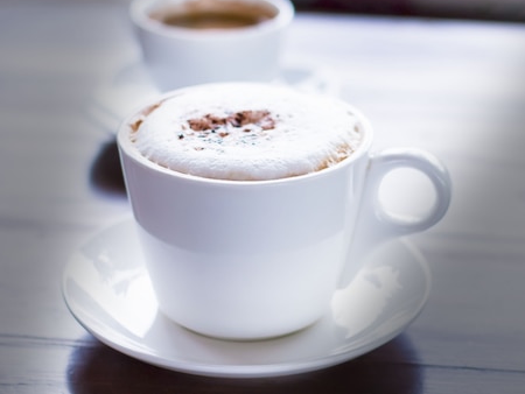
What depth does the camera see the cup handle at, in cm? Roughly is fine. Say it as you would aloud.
fifty-two centimetres
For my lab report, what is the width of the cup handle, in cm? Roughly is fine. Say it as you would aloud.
three centimetres
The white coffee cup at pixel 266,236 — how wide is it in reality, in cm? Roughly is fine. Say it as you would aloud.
nine centimetres
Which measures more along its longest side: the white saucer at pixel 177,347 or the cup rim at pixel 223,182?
the white saucer
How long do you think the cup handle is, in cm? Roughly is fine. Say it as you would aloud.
six centimetres
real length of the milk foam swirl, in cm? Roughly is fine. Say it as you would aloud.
eight centimetres
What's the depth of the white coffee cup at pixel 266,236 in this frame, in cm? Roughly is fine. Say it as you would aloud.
forty-seven centimetres
